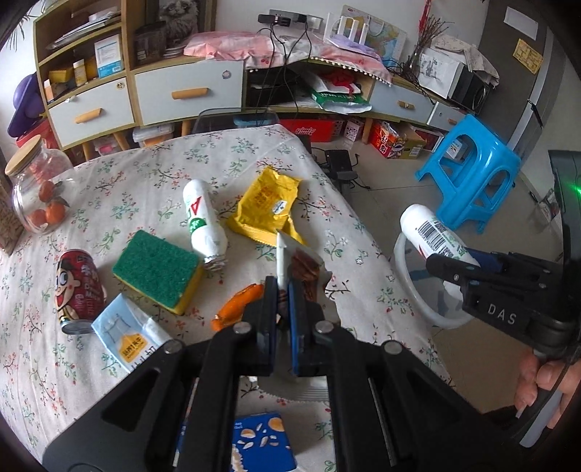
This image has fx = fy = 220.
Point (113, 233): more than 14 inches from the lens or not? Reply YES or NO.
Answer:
NO
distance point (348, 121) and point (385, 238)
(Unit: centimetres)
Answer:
Approx. 67.1 centimetres
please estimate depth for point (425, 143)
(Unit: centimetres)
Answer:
Approx. 102.3 centimetres
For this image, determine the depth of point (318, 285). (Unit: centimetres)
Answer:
Approx. 14.4 centimetres
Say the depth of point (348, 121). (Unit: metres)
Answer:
Approx. 1.034 metres
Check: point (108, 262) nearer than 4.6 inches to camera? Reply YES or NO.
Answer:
NO
